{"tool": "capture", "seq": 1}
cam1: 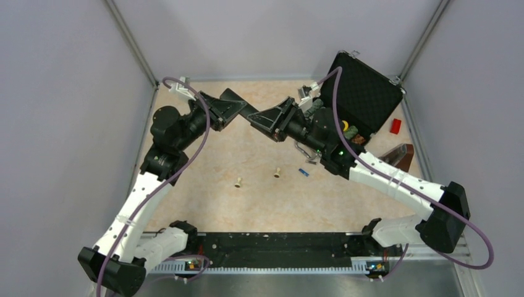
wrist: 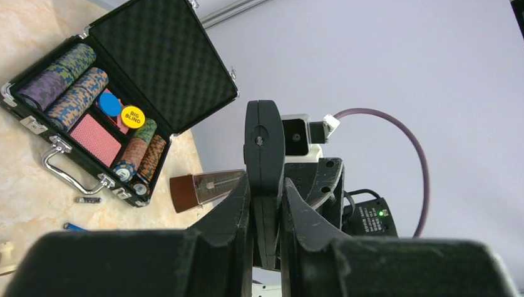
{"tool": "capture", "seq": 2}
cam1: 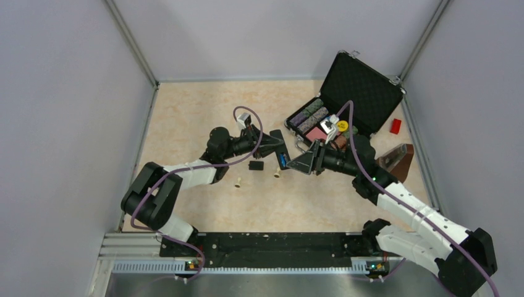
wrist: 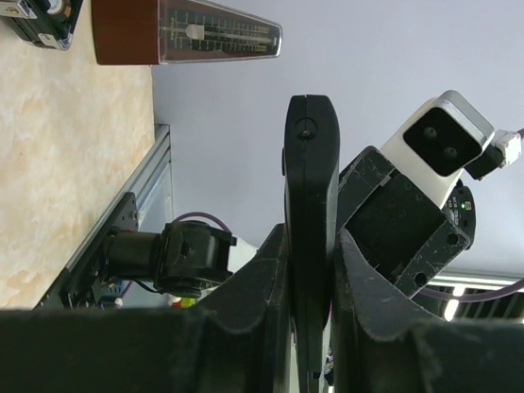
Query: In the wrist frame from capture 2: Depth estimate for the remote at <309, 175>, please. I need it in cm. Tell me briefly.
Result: The z-distance from the camera to the remote at <309, 175> is 9.4cm.
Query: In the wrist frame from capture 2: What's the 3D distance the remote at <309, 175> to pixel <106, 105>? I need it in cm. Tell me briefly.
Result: The real-world distance between the remote at <309, 175> and pixel <106, 105> is approximately 46.8cm.
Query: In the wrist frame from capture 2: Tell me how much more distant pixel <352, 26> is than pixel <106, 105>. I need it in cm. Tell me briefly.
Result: The depth of pixel <352, 26> exceeds that of pixel <106, 105> by 14.7cm.
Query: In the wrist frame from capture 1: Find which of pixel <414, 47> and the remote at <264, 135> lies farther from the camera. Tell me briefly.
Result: Comparing pixel <414, 47> with the remote at <264, 135>, the object at greater depth is pixel <414, 47>.
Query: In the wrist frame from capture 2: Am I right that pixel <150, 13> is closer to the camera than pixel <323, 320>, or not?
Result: no
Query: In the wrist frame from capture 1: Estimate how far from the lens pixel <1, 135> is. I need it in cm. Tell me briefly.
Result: Pixel <1, 135> lies at roughly 38.4cm from the camera.
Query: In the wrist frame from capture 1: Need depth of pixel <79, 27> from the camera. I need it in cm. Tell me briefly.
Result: Pixel <79, 27> sits 56.6cm from the camera.
